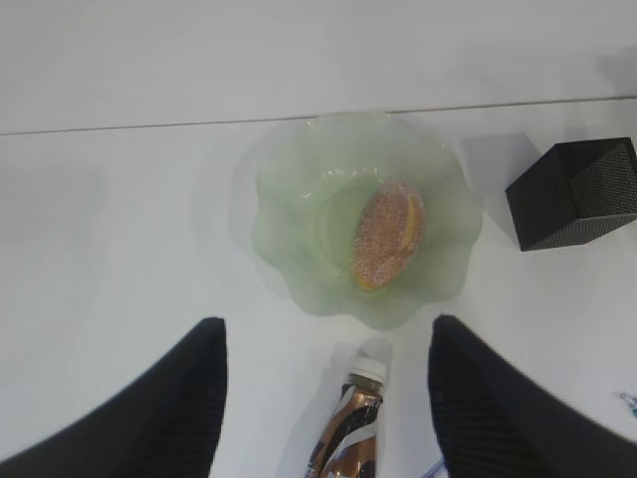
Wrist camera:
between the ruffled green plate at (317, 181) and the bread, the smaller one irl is the bread.
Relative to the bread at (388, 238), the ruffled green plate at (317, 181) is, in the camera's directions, 7 cm left, 6 cm up and 7 cm forward.
